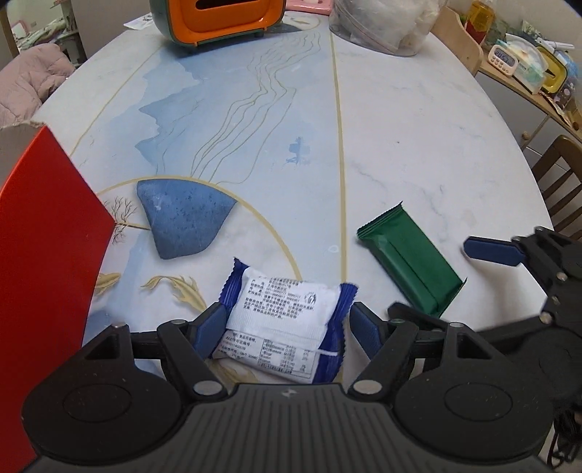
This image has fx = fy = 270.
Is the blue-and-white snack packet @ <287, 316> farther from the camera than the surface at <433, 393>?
yes
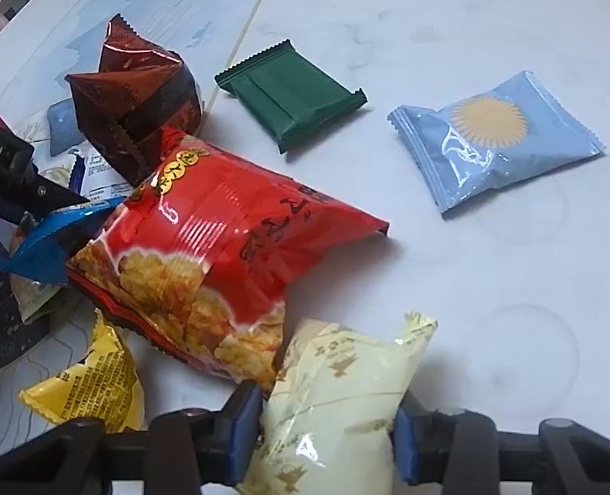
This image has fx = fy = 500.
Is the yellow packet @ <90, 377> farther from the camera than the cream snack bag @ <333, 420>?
yes
